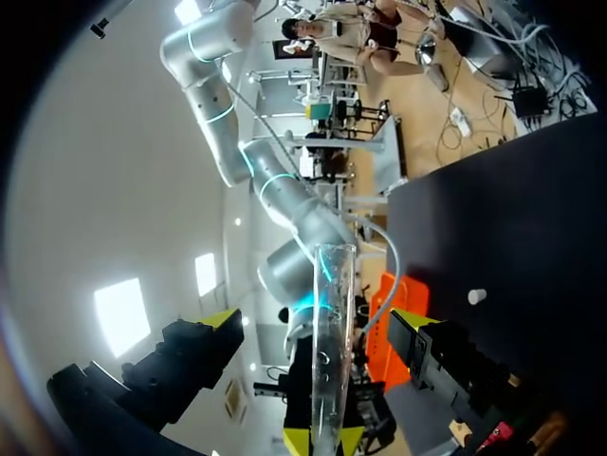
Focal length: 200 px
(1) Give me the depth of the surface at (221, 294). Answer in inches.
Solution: 134.4 in
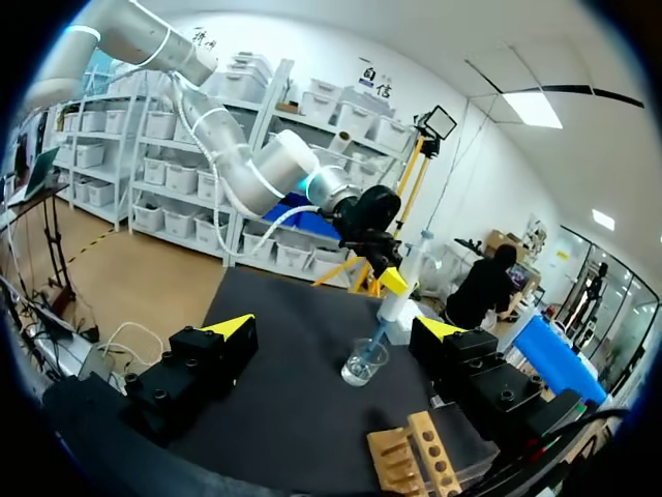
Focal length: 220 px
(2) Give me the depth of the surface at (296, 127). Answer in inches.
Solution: 71.0 in
